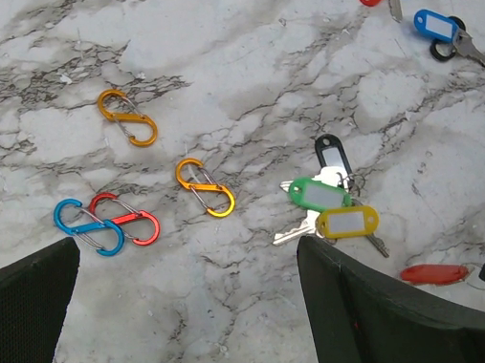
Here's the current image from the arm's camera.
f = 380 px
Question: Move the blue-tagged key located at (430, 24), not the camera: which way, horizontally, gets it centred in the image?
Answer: left

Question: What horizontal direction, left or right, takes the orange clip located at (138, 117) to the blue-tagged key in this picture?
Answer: right

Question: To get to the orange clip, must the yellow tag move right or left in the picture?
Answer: left

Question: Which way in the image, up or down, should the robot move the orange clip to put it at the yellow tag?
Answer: down

